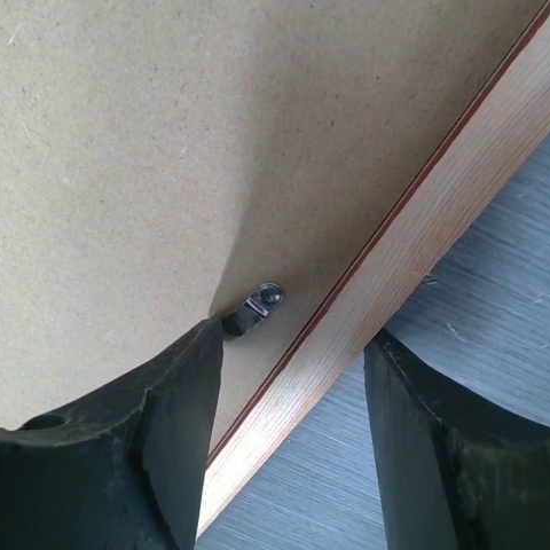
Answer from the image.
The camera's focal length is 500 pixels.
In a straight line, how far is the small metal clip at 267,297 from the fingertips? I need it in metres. 0.017 metres
